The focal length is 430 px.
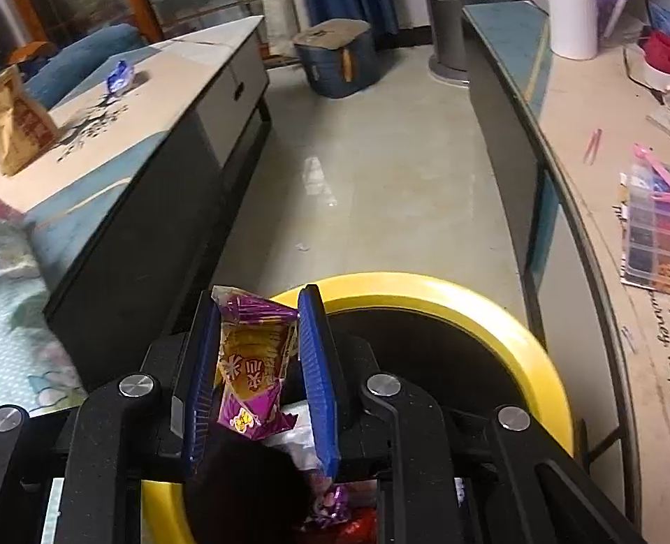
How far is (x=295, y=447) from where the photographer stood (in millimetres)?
350

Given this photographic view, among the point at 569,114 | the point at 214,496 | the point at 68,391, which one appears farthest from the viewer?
the point at 569,114

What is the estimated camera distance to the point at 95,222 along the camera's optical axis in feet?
2.040

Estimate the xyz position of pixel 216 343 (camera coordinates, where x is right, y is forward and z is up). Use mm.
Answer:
(-28, 102, -18)

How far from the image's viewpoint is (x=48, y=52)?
179.7 centimetres

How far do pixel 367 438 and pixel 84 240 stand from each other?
0.654 m

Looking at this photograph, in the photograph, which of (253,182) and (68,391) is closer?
(68,391)

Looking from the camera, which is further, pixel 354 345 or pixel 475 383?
pixel 475 383

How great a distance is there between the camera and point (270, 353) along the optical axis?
148 millimetres

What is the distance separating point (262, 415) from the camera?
0.154 m

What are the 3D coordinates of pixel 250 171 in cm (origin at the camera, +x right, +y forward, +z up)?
(-27.0, 134.3, 32.4)

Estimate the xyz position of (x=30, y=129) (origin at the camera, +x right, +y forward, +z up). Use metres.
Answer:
(-0.758, 0.838, 0.341)

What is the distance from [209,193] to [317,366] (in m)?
1.025

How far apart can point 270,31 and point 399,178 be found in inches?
41.80

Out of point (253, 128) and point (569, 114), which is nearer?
point (569, 114)

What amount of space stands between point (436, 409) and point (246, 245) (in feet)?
3.624

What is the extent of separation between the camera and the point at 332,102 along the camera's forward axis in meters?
1.604

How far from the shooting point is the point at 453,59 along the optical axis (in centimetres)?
148.3

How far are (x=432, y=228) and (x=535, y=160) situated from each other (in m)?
0.513

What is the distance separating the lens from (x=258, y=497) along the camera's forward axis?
359 millimetres

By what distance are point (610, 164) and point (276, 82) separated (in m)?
1.684

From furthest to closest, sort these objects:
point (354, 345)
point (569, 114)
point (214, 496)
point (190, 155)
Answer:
1. point (190, 155)
2. point (569, 114)
3. point (214, 496)
4. point (354, 345)

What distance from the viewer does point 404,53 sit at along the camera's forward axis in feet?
5.822
